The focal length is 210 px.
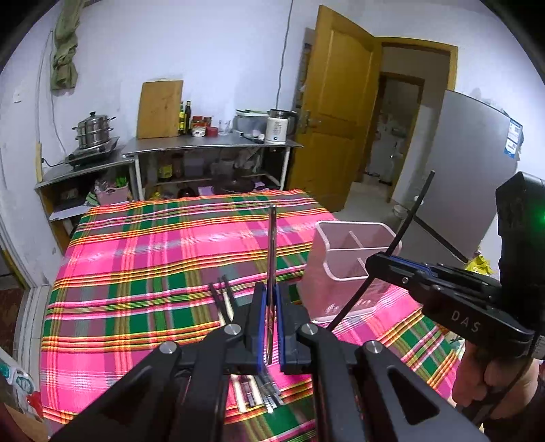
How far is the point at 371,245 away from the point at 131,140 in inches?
60.68

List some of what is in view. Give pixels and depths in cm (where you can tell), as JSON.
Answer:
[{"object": "black chopstick", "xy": [414, 207]}, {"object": "kettle", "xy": [278, 126], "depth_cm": 123.8}, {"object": "wooden door", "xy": [337, 116], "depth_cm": 147.9}, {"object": "thin metal chopstick", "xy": [271, 245]}, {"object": "pink divided utensil holder", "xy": [344, 272], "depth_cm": 32.1}, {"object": "steamer pot", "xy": [94, 131]}]

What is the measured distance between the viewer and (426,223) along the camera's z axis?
0.910 m

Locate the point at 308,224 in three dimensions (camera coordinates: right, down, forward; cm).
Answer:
(10.5, -2.6, 56.2)

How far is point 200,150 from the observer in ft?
4.660

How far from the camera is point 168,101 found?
1.132 meters

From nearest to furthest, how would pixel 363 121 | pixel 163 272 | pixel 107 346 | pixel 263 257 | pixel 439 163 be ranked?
pixel 107 346
pixel 163 272
pixel 263 257
pixel 439 163
pixel 363 121

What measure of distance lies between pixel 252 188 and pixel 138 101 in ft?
3.625

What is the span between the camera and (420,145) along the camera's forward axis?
205.4cm

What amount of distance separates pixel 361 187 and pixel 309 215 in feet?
9.487

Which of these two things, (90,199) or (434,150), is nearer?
(434,150)

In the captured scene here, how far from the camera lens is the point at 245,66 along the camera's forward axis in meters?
1.243

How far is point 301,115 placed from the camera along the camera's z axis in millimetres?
1364

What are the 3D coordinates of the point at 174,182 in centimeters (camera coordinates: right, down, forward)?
(-69.6, -38.2, 140.0)

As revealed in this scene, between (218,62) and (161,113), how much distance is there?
1.884 ft

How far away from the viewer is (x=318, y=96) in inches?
51.32

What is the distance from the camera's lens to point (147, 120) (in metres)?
1.144

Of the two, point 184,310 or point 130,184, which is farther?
point 130,184
